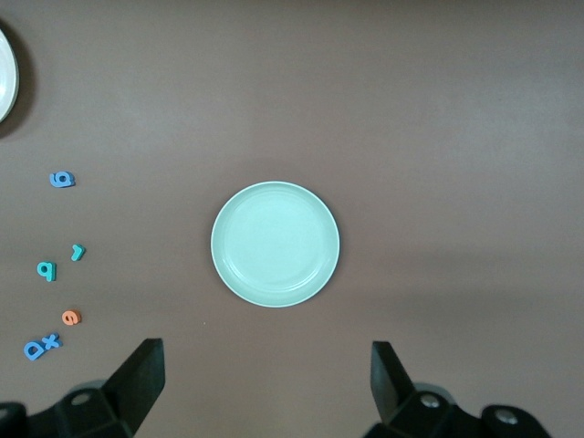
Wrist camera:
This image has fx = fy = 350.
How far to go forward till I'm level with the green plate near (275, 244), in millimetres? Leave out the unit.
404
